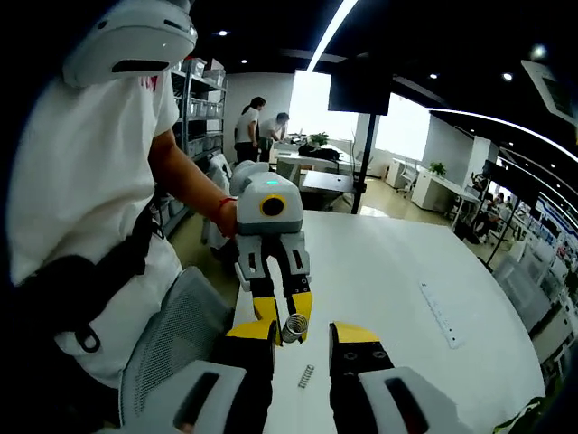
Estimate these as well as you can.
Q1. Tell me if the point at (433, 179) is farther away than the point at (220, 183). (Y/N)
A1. Y.

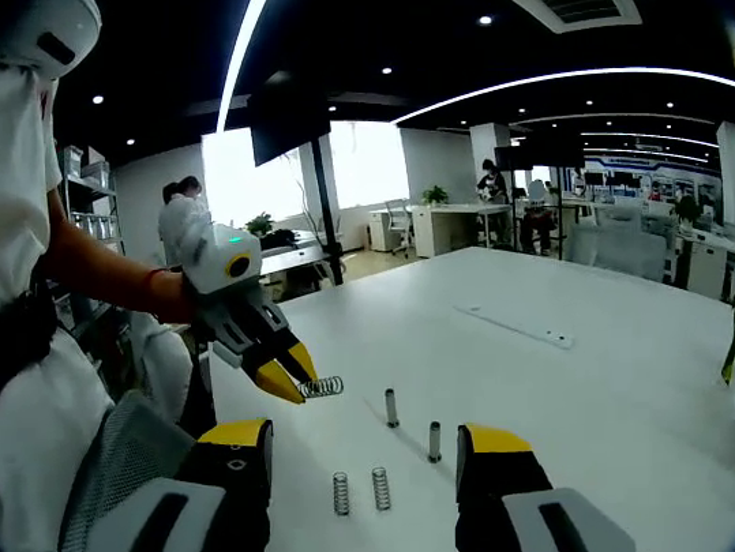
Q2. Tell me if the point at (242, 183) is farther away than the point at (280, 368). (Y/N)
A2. Y.

